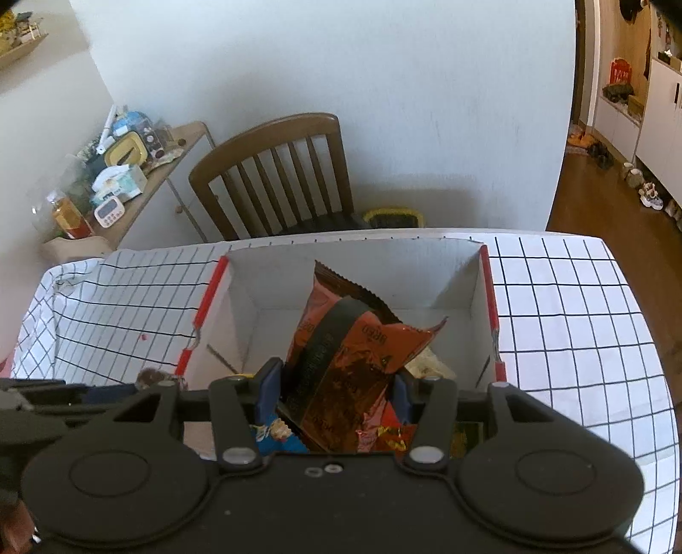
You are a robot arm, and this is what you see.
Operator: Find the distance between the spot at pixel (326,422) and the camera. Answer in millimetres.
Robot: About 125 mm from the camera.
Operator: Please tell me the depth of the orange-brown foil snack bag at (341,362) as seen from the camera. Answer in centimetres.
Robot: It's roughly 12.6 cm from the lens.
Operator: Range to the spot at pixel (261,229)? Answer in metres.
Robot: Maybe 1.009 m.
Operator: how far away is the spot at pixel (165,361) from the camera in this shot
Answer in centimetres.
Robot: 40.1 cm, roughly.
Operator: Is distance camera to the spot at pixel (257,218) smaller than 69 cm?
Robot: No.
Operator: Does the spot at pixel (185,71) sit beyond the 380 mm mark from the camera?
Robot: Yes.
